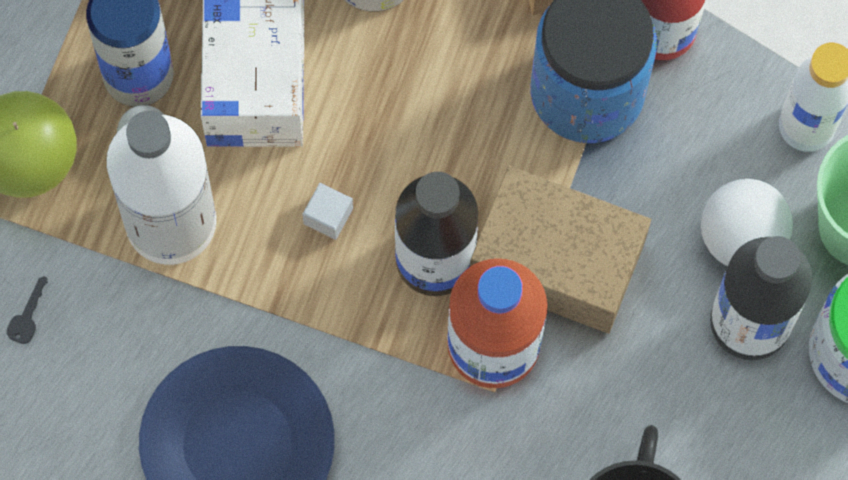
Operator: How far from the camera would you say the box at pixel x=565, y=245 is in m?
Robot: approx. 2.14 meters
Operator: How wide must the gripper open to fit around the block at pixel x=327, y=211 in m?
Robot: approx. 0.03 meters
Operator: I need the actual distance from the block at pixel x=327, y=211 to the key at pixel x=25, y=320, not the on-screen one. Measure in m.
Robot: approx. 0.24 meters
